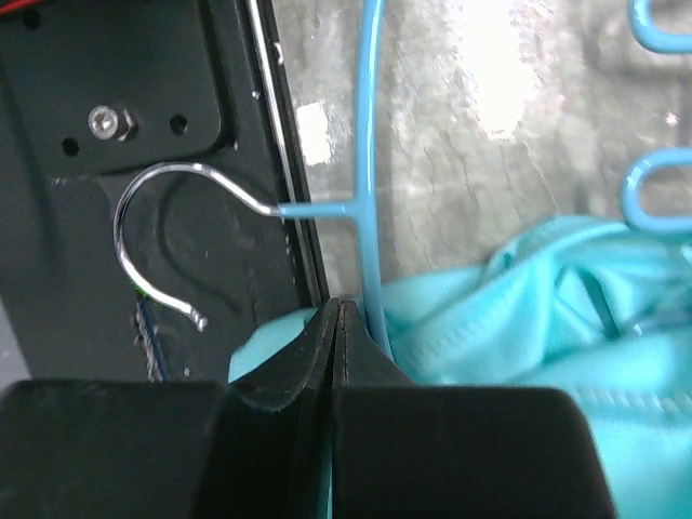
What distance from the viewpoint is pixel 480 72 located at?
0.133 metres

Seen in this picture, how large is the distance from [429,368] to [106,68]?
0.143 meters

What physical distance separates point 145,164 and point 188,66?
0.119 feet

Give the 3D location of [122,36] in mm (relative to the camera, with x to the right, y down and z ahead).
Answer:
(-74, -70, 134)

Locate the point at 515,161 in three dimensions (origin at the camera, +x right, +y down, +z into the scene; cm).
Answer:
(5.2, -3.1, 13.8)

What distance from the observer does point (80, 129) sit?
0.468 ft

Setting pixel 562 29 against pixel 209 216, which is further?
pixel 209 216

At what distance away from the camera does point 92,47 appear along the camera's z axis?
0.445ft

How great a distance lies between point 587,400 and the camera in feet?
0.382

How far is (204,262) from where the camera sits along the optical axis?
0.156 metres

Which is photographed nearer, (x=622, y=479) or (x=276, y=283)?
(x=622, y=479)

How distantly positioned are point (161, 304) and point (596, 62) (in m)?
0.169

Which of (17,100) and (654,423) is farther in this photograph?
(17,100)

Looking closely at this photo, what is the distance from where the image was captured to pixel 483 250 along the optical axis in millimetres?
146

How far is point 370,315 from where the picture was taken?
0.141m

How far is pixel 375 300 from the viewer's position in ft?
0.464

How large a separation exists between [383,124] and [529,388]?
0.119 m

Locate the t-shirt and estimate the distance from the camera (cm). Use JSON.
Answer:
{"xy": [519, 314], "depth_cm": 13.0}
